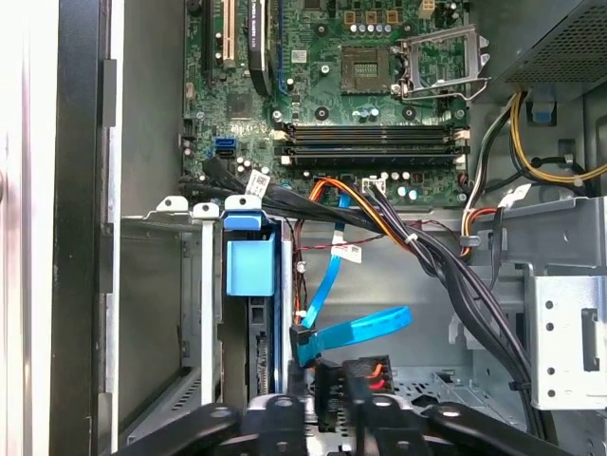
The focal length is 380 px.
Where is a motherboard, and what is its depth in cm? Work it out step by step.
Location: (360, 85)
Opposite edges: (184, 104), (465, 104)
Size in pixels = 465 - 184 = 281 px
Physical size ≈ 24.2 cm
Distance from the camera = focal length · physical size / size in pixels = 380 · 24.2 / 281 = 32.7 cm
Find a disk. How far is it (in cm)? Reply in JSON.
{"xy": [248, 271], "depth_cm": 17.9}
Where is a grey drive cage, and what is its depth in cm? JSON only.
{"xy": [204, 314], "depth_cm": 18.2}
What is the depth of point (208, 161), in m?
0.283
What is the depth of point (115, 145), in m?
0.172
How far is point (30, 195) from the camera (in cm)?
34.6
